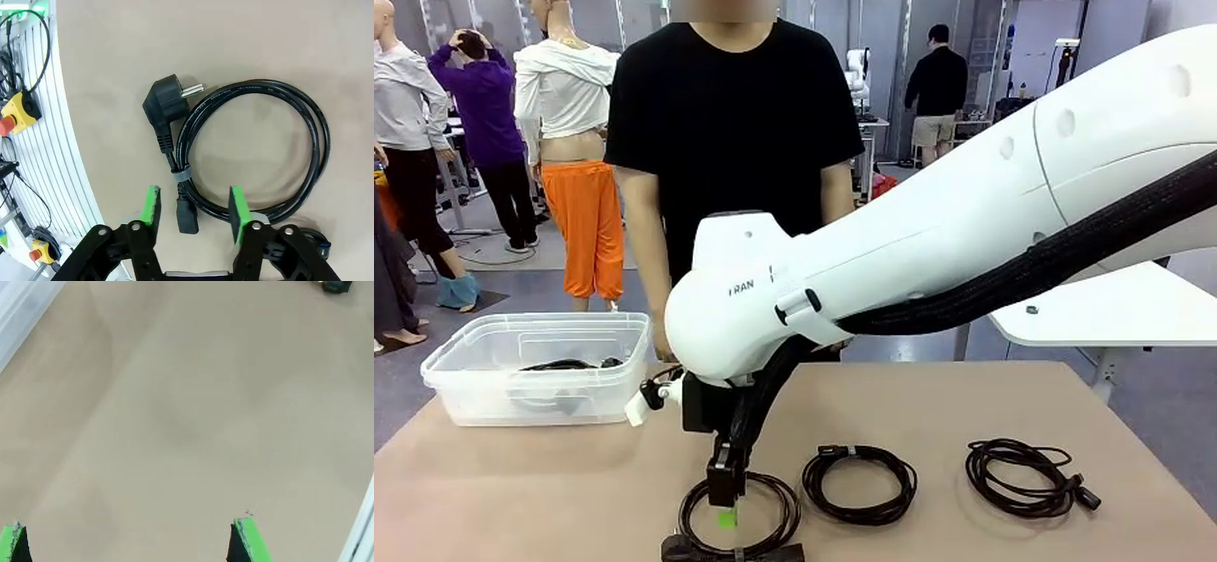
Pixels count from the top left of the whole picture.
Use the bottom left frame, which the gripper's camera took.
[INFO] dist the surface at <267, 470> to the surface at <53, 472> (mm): 205
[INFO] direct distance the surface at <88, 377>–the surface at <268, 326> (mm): 205
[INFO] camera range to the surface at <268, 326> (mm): 412
